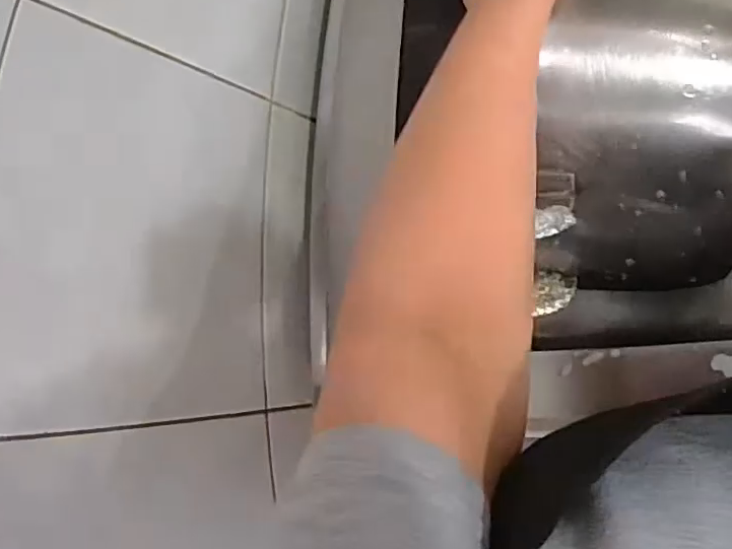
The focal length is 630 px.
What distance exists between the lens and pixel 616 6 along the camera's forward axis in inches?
14.80

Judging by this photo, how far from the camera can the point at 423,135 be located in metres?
0.313

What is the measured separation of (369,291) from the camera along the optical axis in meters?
0.291

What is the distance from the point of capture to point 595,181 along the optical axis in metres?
0.407

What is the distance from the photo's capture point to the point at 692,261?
43.6cm

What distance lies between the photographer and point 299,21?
0.661 metres

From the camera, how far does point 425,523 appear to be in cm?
20.4

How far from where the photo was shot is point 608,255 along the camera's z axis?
45.2cm

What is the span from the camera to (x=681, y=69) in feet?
1.179
